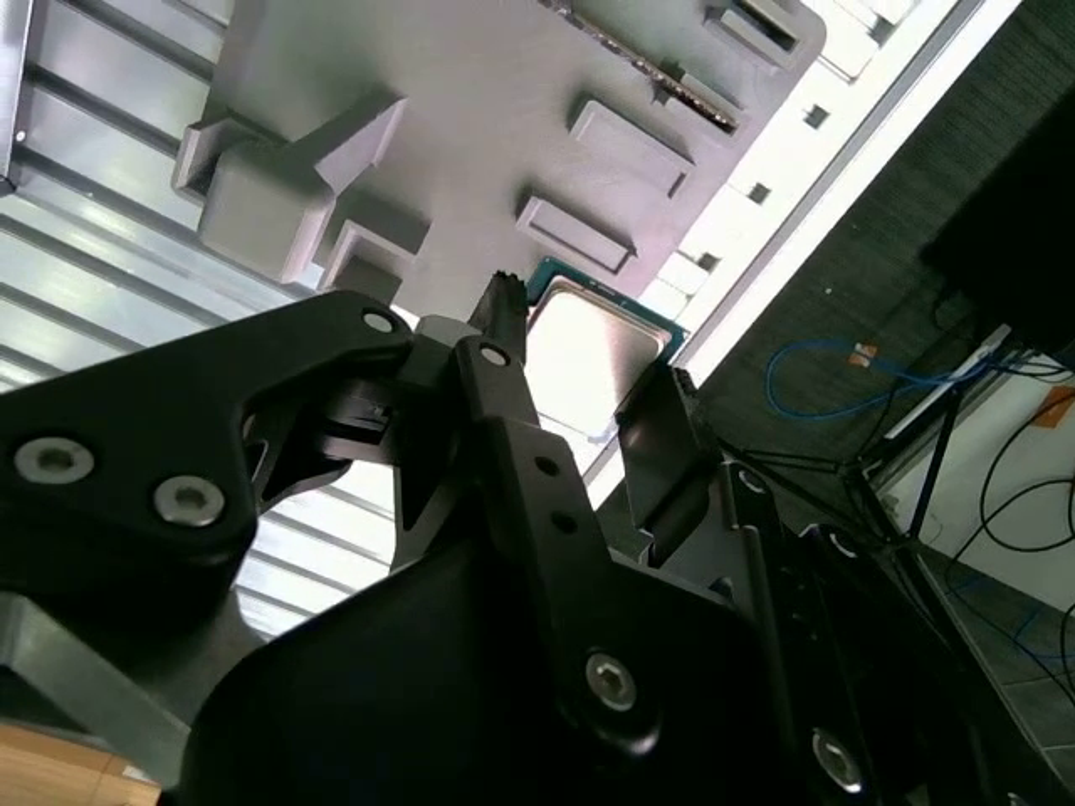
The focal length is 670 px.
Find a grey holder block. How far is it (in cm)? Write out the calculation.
Pixel: (607, 133)
Opposite edges: (577, 115), (683, 181)
Apparent span = √((683 − 577)² + (181 − 115)²) = 125 px
Physical span ≈ 5.5 cm
Depth = focal length × physical span ÷ apparent span = 670 × 5.5 ÷ 125 = 29.5 cm
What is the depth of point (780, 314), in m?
1.280
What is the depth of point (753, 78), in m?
0.281
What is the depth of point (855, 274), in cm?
122.9
